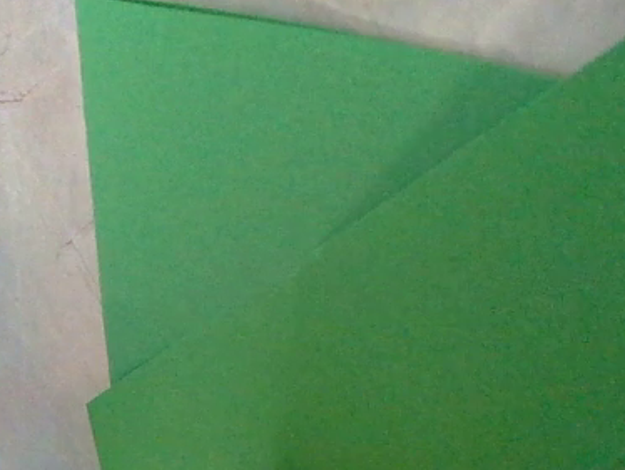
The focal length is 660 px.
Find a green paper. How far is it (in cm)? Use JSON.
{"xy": [600, 268], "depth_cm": 5.3}
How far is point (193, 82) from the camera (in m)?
0.075
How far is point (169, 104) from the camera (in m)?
0.079
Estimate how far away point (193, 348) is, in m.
0.094
